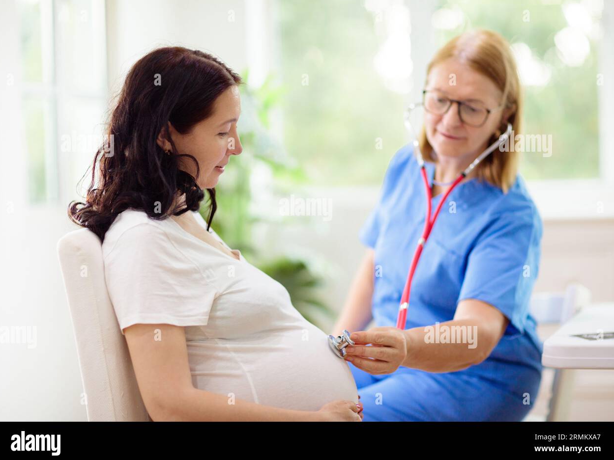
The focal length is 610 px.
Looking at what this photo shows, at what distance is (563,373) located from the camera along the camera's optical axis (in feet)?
4.99

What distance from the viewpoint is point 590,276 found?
8.47 feet

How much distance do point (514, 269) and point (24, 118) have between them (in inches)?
55.1

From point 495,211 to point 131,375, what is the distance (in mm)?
870

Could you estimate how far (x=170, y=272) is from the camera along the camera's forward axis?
0.96 metres

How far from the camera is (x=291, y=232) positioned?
10.1ft

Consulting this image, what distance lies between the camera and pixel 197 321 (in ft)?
3.14

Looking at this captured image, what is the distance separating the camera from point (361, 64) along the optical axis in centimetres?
316

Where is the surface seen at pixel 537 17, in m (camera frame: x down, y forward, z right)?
(-1.00, 2.88, 1.08)

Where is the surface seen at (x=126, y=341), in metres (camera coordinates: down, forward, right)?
(0.18, 1.00, -0.30)

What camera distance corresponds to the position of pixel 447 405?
139 cm

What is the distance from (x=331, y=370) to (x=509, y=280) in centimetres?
48

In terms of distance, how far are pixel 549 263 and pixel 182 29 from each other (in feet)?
6.24

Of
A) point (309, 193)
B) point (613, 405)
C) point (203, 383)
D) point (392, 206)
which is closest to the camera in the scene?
point (203, 383)

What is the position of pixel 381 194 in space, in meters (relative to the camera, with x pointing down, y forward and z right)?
(-0.10, 1.74, 0.21)

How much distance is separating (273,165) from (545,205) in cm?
131

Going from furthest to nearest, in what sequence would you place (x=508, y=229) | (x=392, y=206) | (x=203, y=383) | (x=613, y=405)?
1. (x=613, y=405)
2. (x=392, y=206)
3. (x=508, y=229)
4. (x=203, y=383)

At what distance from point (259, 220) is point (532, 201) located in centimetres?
142

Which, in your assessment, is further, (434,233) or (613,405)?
(613,405)

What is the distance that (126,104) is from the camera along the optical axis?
3.39ft

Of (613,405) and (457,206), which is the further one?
(613,405)

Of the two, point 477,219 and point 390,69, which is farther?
point 390,69
